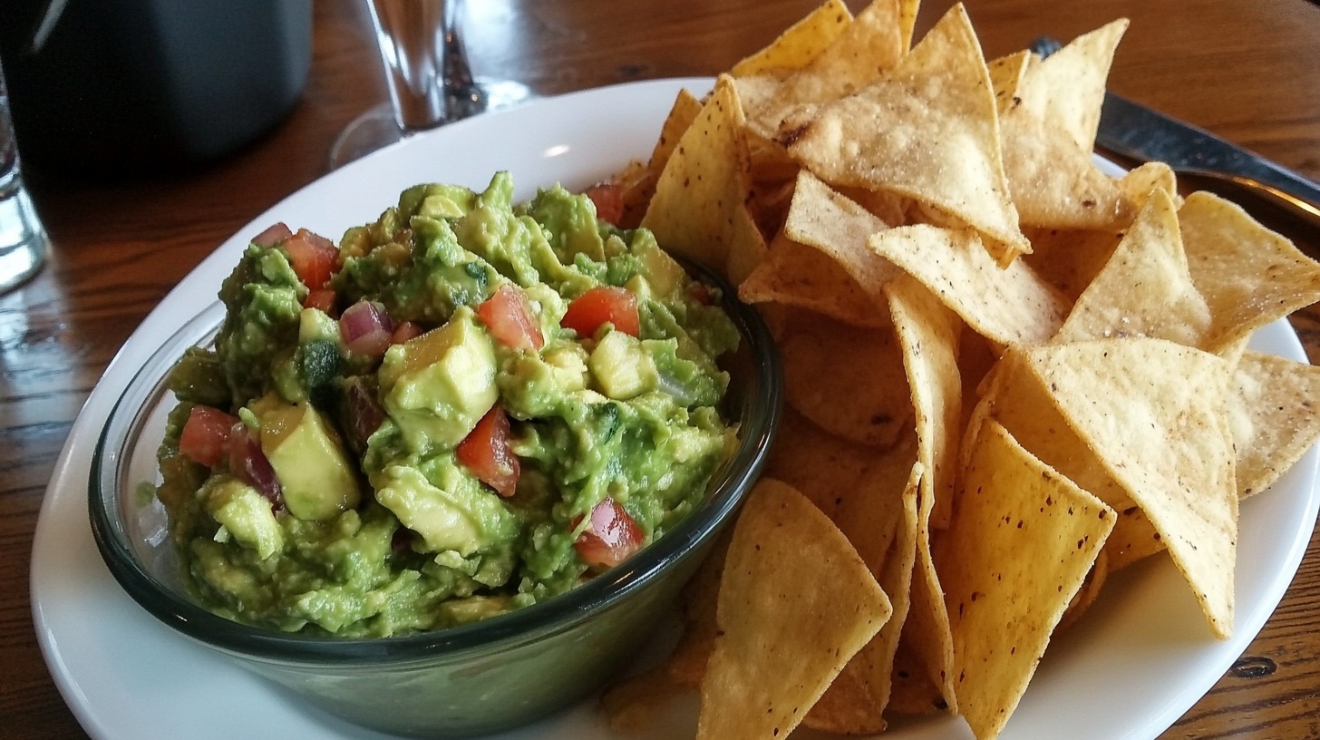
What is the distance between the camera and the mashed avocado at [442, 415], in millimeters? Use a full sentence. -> From where the picture was taken, the mashed avocado at [442, 415] is about 241 mm away.
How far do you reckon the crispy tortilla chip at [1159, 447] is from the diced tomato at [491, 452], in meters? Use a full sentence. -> The diced tomato at [491, 452] lies at a distance from the crispy tortilla chip at [1159, 447] of about 0.124 m.
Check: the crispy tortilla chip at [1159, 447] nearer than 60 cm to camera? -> Yes.
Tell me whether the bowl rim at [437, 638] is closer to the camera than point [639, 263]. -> Yes.
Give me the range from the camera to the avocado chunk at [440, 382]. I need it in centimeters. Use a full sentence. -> The z-distance from the camera to the avocado chunk at [440, 382] is 23.9 cm.
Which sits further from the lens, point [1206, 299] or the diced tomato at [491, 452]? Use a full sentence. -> Comparing point [1206, 299] and the diced tomato at [491, 452], the more distant object is point [1206, 299].
